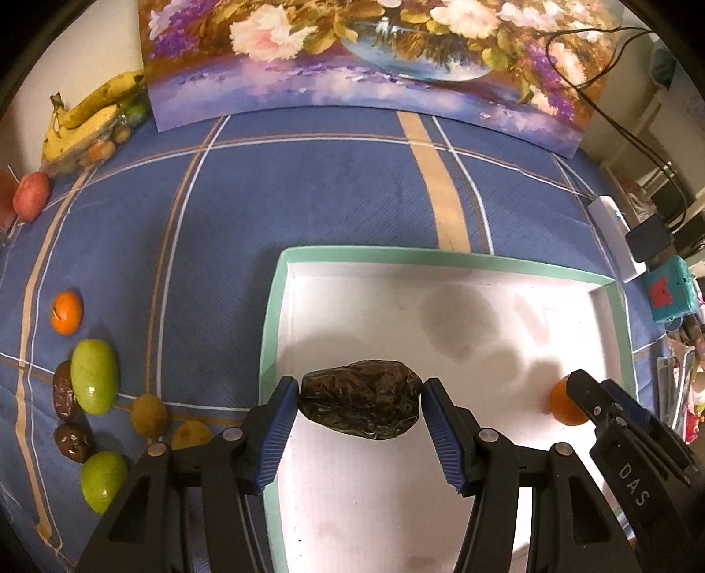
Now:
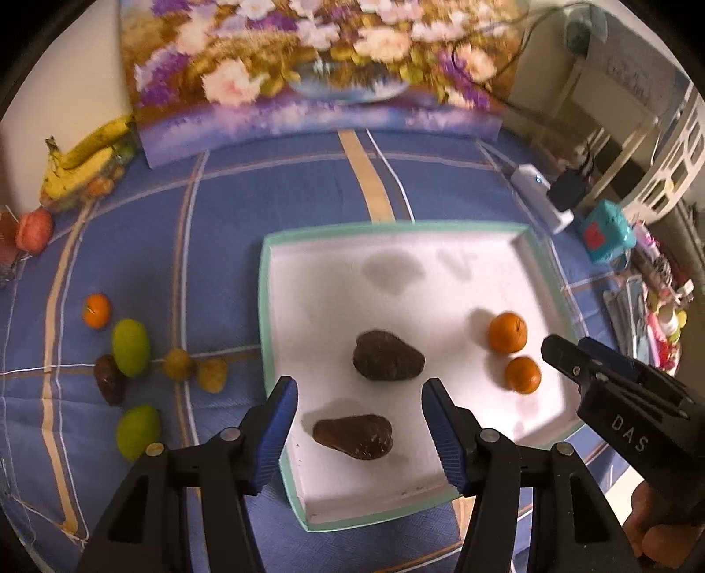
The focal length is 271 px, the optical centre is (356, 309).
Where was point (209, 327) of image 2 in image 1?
[192, 367]
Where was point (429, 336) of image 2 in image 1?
[491, 419]
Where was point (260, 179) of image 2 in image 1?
[289, 157]
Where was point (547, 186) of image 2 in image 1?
[627, 228]
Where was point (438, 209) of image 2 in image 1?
[520, 236]
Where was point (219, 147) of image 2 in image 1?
[242, 111]
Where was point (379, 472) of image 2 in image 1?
[392, 571]
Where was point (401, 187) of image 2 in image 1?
[478, 197]
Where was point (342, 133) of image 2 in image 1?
[402, 114]
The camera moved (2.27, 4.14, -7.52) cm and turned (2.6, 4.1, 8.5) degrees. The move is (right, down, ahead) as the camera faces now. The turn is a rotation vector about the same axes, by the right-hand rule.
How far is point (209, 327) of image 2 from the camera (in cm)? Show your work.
Match in image 1: (192, 367)
Lens distortion: too large to triangulate
Estimated depth ≈ 20.7 cm
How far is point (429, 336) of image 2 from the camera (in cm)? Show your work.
Match in image 1: (491, 419)
Lens distortion: too large to triangulate
Estimated depth ≈ 22.7 cm
